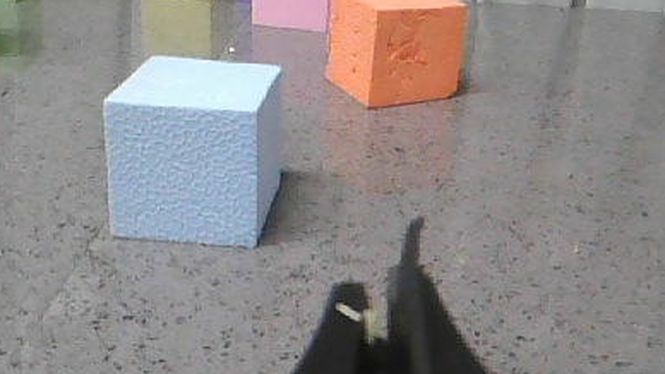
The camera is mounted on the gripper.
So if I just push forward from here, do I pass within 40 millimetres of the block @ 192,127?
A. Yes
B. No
B.
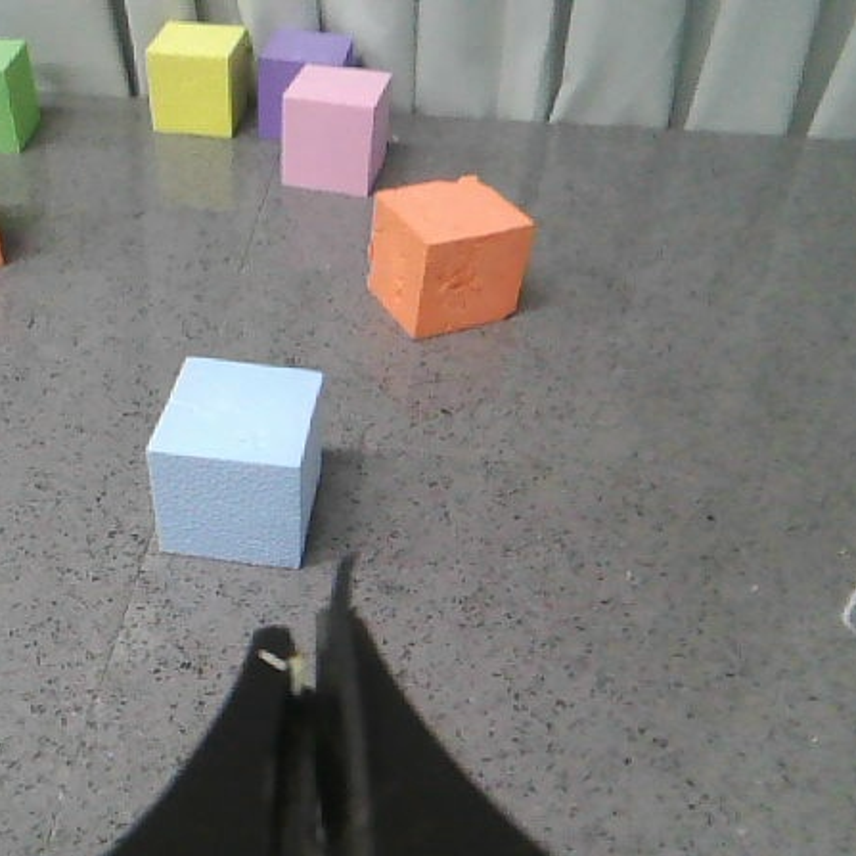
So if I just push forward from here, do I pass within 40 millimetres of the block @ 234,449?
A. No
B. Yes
A.
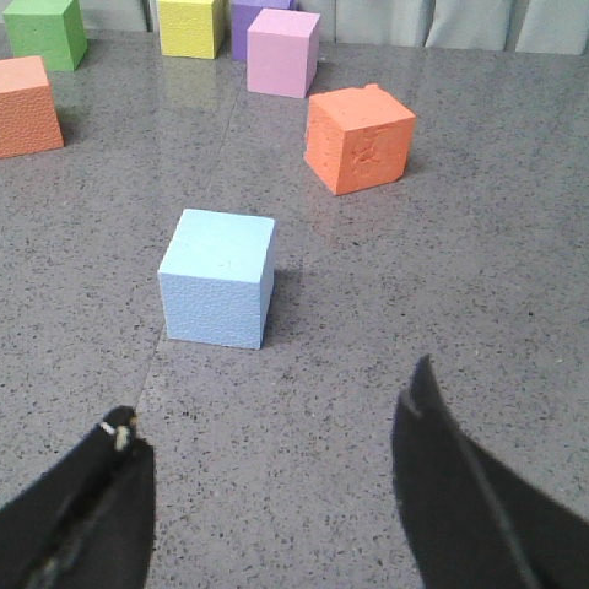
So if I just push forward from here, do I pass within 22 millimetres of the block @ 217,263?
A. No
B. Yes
A.
